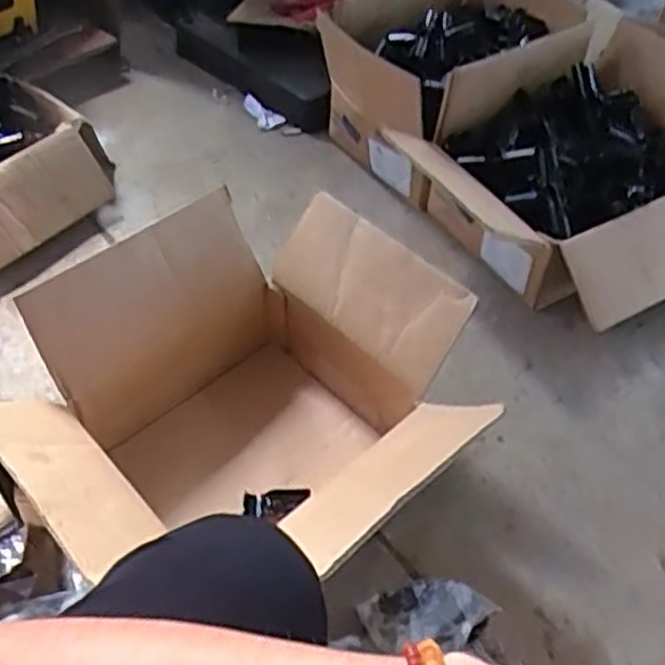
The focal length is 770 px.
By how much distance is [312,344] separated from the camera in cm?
105.0

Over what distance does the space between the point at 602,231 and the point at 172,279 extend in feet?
2.035

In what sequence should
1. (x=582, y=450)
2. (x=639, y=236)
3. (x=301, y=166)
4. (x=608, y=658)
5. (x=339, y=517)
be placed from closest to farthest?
(x=339, y=517) → (x=608, y=658) → (x=582, y=450) → (x=639, y=236) → (x=301, y=166)

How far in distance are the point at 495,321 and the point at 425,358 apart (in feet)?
1.040

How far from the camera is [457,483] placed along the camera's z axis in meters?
0.970

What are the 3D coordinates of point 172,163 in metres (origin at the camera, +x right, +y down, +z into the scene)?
(-0.301, -0.318, 1.420)

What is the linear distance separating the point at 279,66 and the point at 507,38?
46.2 centimetres

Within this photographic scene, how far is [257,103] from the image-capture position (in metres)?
1.543

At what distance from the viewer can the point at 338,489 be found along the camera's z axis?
0.793m

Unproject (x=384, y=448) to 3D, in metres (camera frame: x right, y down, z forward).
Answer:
(0.055, 0.124, 0.843)

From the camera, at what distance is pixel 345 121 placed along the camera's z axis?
1391 millimetres

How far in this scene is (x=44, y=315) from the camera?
871 millimetres

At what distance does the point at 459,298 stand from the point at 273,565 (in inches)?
19.68

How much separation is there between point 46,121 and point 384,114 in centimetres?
62.2

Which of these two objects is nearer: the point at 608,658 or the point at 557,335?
the point at 608,658

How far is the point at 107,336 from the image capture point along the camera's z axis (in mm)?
940

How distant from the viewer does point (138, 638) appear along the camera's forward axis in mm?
340

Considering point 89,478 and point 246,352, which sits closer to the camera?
point 89,478

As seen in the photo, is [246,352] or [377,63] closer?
[246,352]

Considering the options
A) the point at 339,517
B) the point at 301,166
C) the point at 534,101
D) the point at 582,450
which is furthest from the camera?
the point at 301,166

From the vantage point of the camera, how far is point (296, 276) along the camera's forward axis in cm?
101.9

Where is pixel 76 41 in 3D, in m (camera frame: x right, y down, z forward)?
(-0.570, -0.648, 1.655)

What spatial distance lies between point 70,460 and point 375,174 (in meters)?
0.859
